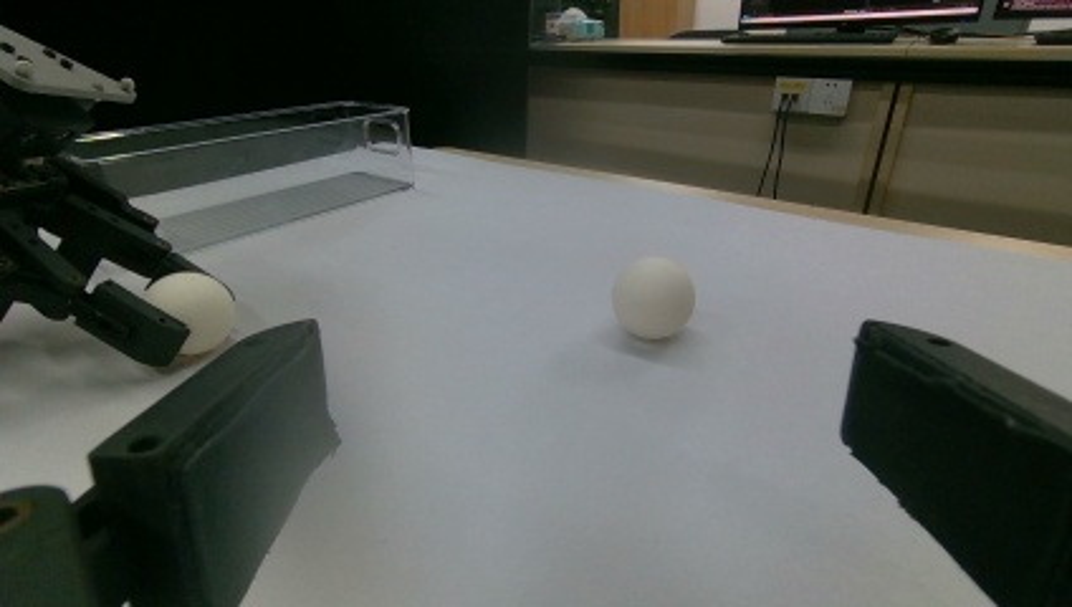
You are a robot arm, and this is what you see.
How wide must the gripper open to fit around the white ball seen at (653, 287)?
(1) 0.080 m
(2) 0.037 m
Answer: (2)
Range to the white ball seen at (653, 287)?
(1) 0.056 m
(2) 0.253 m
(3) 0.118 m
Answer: (2)
